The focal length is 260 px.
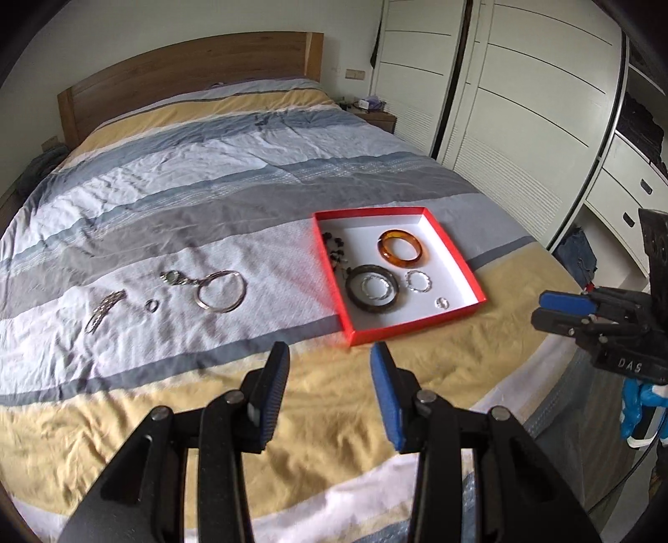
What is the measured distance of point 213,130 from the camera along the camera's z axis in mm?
776

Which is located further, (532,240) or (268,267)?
(532,240)

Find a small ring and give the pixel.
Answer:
(151, 306)

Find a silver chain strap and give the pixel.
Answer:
[105, 311]

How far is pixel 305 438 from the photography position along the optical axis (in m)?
0.21

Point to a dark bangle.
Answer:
(370, 288)

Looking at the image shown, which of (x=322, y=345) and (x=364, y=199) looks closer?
(x=322, y=345)

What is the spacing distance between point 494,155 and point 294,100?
3.596ft

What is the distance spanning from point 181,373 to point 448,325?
328mm

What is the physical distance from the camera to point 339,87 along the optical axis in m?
1.56

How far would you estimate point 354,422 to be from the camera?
0.23 m

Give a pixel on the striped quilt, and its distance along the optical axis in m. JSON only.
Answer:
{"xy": [209, 176], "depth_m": 0.534}

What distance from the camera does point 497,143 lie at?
0.98 meters

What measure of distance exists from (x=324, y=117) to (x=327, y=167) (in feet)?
1.96

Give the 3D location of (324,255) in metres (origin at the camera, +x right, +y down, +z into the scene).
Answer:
(-0.009, -0.034, 0.338)

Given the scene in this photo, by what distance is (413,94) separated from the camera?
4.363ft

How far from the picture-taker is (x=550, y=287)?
0.38 meters

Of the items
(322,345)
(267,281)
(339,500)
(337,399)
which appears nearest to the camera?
(339,500)

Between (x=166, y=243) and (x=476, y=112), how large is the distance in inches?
59.43

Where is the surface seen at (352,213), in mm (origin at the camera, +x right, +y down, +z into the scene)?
(35, -108, 399)

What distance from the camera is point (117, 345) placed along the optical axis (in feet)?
0.78

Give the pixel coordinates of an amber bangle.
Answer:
(400, 249)

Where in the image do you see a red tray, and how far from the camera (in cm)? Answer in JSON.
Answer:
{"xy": [433, 262], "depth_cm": 39.3}
